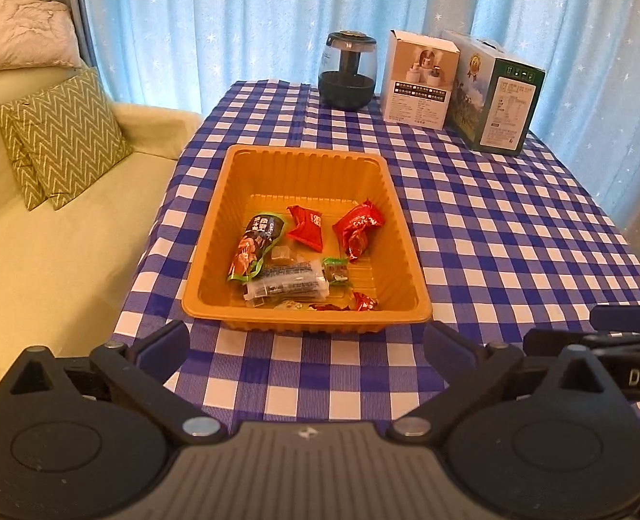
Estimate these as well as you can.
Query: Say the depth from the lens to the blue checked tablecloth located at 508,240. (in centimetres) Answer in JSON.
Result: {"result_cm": 49.2}
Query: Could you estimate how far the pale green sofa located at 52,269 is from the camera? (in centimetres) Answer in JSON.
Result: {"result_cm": 77.4}
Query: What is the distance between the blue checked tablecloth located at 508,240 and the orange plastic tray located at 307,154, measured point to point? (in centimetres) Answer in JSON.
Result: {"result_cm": 32.6}
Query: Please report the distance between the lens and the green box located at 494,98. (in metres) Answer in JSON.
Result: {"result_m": 0.589}
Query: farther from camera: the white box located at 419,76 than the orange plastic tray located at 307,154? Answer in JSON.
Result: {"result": true}
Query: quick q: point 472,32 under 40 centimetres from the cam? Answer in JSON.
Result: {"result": false}
